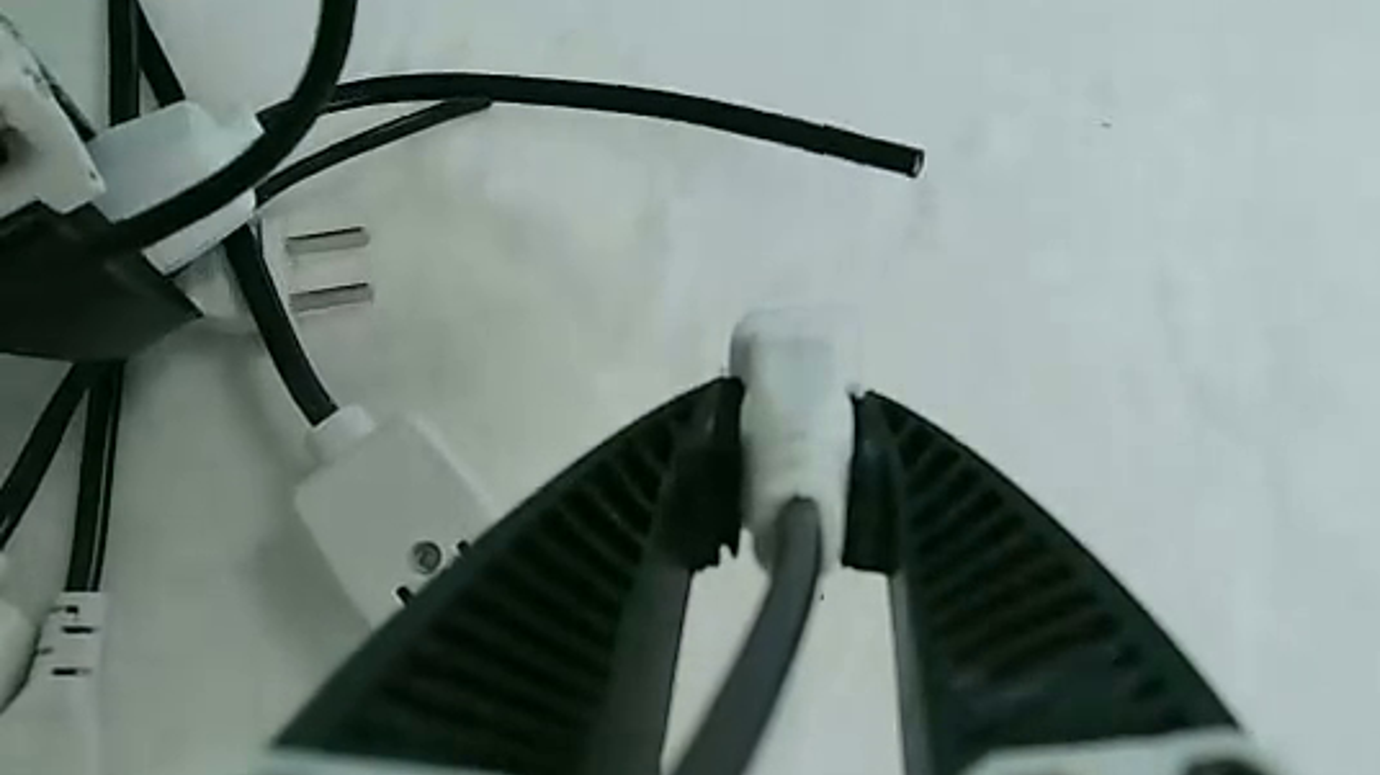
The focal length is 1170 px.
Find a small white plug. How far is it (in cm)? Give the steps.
Location: (794, 449)
Edges: (741, 444), (854, 433)
Apparent size = sqrt((854 - 741)^2 + (444 - 433)^2) = 114 px
Real size: about 1.2 cm
Distance from the camera = focal length * real size / apparent size = 1170 * 1.2 / 114 = 12.3 cm
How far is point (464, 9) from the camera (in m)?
0.267
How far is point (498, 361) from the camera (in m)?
0.238
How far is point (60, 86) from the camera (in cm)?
25.5
